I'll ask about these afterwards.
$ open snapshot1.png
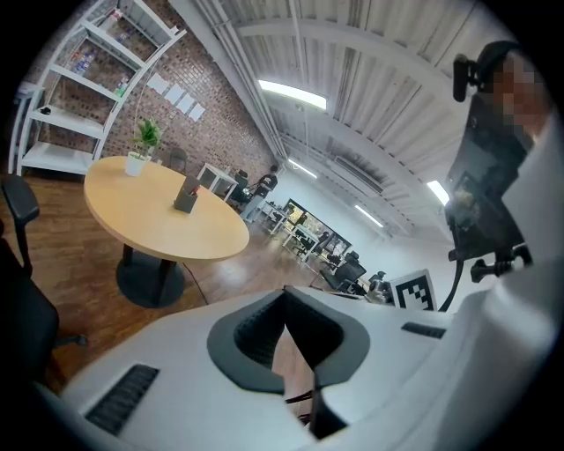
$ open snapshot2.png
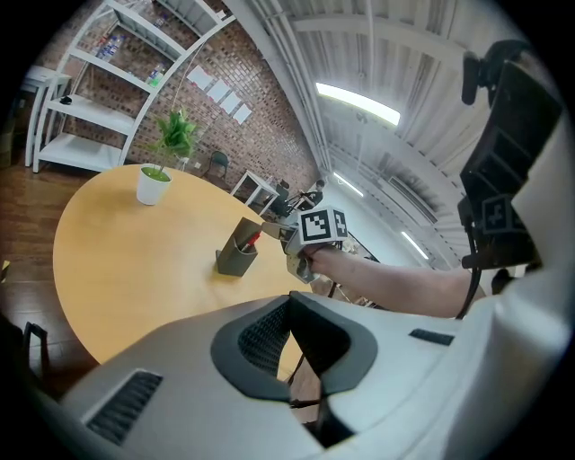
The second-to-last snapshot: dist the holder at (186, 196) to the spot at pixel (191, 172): 2.6 m
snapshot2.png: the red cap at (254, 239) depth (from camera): 0.4 m
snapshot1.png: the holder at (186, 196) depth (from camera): 0.5 m
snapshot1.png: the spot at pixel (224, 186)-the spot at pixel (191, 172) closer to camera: the spot at pixel (191, 172)
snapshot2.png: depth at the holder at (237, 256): 0.4 m
